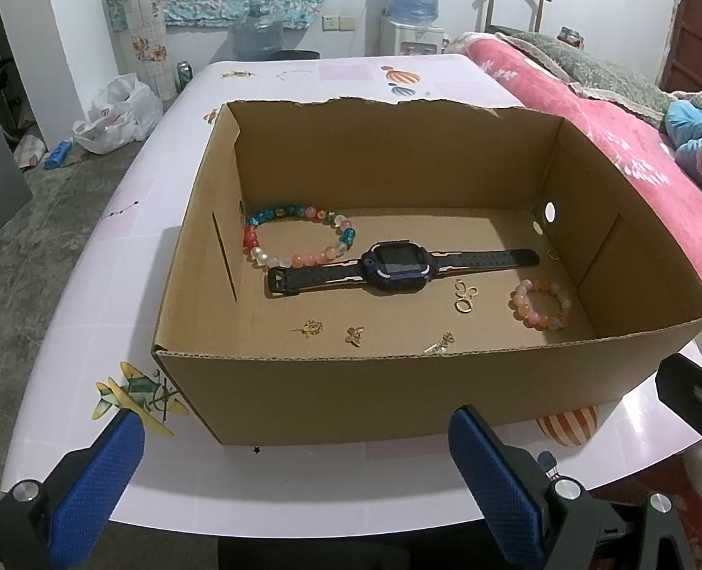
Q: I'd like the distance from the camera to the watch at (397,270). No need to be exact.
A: ~28 cm
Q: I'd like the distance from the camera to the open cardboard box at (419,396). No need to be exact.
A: ~16 cm
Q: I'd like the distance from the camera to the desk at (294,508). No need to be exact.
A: ~19 cm
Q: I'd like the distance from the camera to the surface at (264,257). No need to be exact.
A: ~29 cm
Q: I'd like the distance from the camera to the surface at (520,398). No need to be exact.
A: ~19 cm
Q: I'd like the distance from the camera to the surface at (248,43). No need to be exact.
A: ~159 cm
